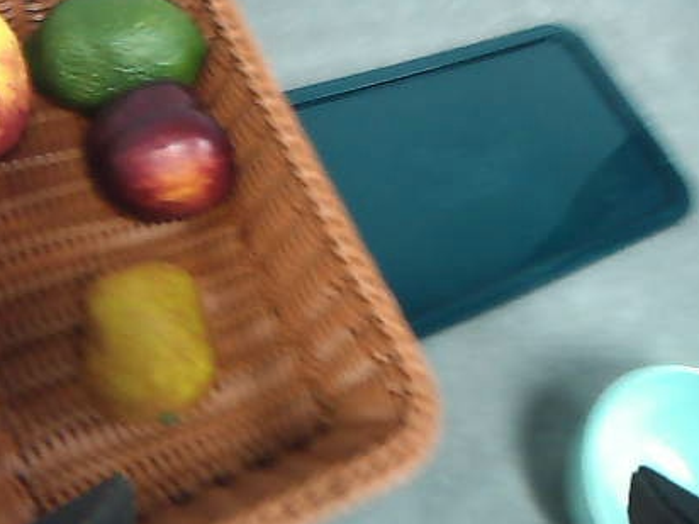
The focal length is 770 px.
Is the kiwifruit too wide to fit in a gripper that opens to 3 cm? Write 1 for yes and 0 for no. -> 1
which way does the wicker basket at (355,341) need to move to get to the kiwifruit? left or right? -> left
